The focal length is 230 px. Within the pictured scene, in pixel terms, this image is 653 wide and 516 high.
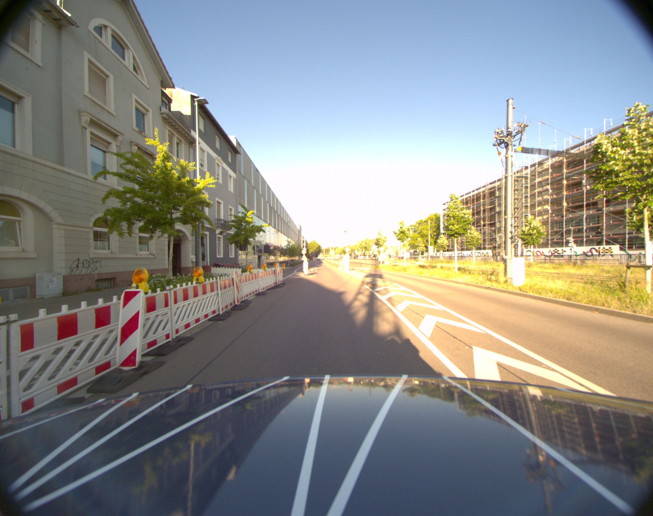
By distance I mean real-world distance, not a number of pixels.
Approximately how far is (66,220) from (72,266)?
191 cm

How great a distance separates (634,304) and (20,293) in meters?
19.0

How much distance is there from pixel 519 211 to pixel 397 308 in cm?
6245

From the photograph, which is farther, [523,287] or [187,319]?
[523,287]

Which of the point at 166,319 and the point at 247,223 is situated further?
the point at 247,223

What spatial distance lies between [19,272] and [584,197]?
68371 millimetres

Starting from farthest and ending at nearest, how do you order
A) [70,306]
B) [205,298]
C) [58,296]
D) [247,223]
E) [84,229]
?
1. [247,223]
2. [84,229]
3. [58,296]
4. [70,306]
5. [205,298]

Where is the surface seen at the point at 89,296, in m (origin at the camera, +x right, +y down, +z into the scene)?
(-10.31, 1.54, 9.90)

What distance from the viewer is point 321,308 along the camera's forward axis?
759cm

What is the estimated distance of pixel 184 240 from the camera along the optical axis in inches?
716

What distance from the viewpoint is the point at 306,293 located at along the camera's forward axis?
1107 cm

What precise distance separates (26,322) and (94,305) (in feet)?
7.07

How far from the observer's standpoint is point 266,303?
29.1 ft

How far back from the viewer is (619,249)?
33534 mm

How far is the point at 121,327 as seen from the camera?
3.00m

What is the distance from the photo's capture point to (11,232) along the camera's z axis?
8.31m

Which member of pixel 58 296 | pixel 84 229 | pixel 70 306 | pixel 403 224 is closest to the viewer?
pixel 70 306

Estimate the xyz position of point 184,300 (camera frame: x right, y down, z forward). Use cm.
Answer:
(-297, 83, 475)

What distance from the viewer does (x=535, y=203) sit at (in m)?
46.8

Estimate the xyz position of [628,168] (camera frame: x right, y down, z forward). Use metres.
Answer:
(8.91, -2.73, 6.79)

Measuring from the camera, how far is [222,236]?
80.4 feet

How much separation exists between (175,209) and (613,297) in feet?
52.5

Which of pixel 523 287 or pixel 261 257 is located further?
pixel 261 257
